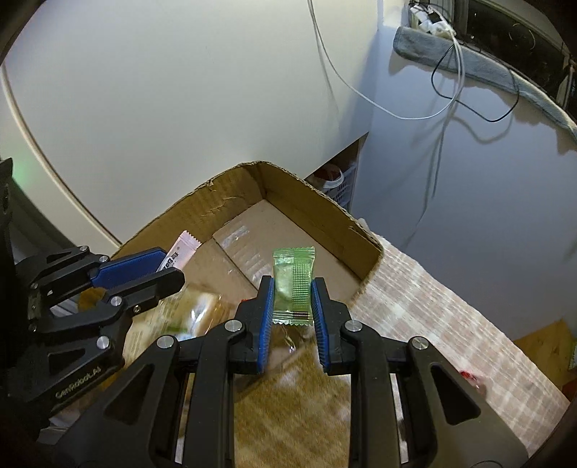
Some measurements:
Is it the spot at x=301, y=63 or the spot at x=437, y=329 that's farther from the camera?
the spot at x=301, y=63
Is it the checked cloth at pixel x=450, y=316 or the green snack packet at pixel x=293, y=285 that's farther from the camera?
the checked cloth
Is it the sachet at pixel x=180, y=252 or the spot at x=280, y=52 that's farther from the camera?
the spot at x=280, y=52
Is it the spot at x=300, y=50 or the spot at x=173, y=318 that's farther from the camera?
the spot at x=300, y=50
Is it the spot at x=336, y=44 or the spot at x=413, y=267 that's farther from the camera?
the spot at x=336, y=44
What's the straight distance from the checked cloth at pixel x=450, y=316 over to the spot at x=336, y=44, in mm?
443 millimetres
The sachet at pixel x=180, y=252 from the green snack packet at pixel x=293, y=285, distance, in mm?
78 millimetres
